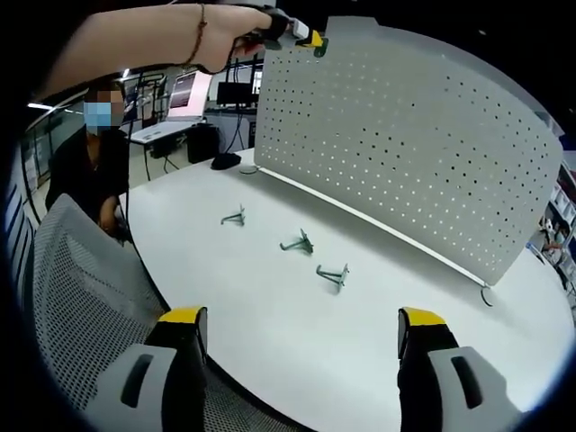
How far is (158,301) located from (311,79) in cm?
47.8

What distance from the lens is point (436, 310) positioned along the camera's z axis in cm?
21.4

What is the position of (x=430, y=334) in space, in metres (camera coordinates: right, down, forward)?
(0.064, 0.055, 0.063)

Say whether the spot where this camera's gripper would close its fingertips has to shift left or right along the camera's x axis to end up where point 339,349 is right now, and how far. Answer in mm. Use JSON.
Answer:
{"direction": "right", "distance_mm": 34}

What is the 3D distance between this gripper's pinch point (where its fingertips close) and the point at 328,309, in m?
0.107

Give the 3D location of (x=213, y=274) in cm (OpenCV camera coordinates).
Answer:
(-11.5, 7.3, 23.1)

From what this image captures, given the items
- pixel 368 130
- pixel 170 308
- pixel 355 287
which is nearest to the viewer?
pixel 170 308

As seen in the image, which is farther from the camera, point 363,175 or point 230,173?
point 230,173

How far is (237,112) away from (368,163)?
2391 millimetres

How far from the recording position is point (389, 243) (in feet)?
1.110

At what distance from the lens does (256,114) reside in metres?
2.024

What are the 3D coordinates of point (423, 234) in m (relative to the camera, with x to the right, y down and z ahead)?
(0.250, 0.028, 0.322)

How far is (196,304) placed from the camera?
0.626 ft

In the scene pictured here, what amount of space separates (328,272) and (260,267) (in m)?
0.098

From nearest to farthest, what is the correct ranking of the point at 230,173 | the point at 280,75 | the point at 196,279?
the point at 196,279, the point at 280,75, the point at 230,173

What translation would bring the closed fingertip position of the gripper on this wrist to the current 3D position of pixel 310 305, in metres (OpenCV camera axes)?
(0.004, 0.050, 0.091)

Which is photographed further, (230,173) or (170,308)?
(230,173)

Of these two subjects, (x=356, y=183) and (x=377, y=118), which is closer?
(x=377, y=118)

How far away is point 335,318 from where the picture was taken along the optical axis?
20.6cm

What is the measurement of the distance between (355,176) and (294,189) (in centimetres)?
15.5

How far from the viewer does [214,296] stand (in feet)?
0.675

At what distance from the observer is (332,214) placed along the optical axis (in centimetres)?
39.1

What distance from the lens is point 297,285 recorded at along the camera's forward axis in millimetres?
241

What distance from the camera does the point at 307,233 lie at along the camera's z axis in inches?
13.06

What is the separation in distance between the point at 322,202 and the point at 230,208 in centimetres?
20.0

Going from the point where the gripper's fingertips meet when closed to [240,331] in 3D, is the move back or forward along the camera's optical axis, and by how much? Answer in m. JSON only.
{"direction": "forward", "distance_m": 0.049}

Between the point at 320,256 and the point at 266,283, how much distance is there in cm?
9.8
